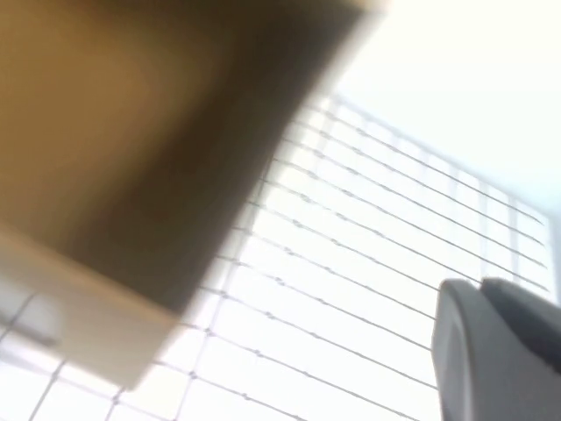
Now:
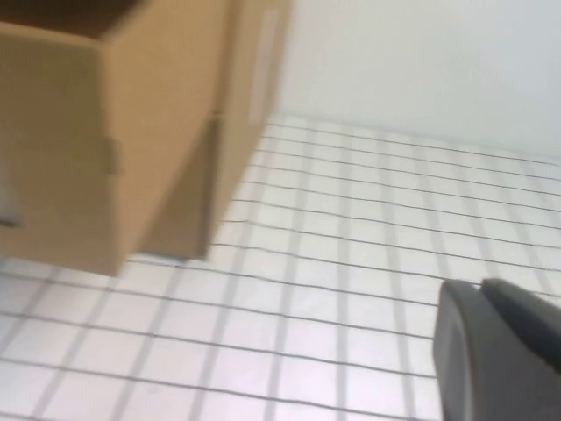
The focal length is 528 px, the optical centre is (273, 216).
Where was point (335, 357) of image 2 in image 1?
[296, 410]
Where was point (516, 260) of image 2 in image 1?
hidden
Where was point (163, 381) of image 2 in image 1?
[145, 409]
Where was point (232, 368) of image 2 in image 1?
[207, 406]
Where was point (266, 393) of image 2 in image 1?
out of view
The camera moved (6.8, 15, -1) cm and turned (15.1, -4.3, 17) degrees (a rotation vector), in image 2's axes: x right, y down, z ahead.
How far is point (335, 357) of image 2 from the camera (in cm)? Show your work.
Same point in image 1: (296, 410)
Lens distortion: small
Without the rotation = (296, 410) rotated by (-15.1, 4.3, -17) degrees = (429, 565)
Parallax in y = 565 - 357 = 208 px
Pixels from centre = 565 - 216 = 349 px
Depth = (focal length · move down - pixels from centre · move ahead) / parallax = (528 · 15 - 349 · (-1)) / 208 = (7920 - (-349)) / 208 = 8269 / 208 = 39.8 cm
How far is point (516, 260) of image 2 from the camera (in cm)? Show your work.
Same point in image 1: hidden, so can't triangulate
Estimated depth ≈ 53.0 cm
